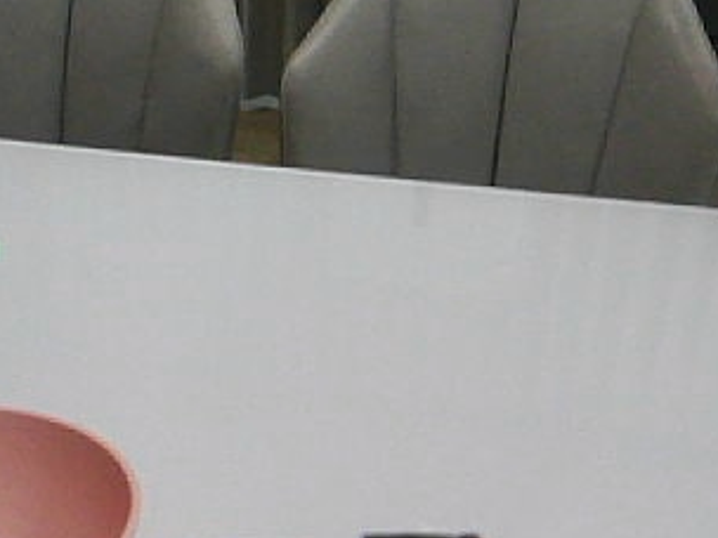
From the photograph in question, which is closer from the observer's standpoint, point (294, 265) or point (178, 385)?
point (178, 385)

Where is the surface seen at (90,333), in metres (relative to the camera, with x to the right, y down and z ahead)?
(-0.143, 0.034, 0.611)

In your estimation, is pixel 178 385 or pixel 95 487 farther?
pixel 178 385

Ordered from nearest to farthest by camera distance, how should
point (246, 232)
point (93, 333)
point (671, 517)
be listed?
point (671, 517) → point (93, 333) → point (246, 232)

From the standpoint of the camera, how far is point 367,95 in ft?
4.150

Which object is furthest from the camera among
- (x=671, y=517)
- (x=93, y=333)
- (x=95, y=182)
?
(x=95, y=182)

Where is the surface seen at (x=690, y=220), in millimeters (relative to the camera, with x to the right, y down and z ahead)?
(238, -34, 852)

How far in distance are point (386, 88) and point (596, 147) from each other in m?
0.235

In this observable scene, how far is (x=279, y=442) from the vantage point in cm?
52.1

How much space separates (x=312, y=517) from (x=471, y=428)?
0.358 feet

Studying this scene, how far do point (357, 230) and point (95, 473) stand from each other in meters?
0.415

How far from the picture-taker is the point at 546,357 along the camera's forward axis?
622 mm

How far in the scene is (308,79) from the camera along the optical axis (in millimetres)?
1223

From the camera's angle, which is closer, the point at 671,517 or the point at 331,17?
the point at 671,517

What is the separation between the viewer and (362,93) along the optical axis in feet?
4.135

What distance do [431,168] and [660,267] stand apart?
57.2 centimetres

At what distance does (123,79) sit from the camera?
135.7cm

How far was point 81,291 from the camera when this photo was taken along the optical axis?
66.4cm

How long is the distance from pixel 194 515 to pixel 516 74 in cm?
92.3

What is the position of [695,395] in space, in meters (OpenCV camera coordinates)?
(0.170, 0.064, 0.596)

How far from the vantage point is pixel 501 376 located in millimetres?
598

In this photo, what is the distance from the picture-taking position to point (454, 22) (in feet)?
4.239

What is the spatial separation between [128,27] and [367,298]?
0.780m
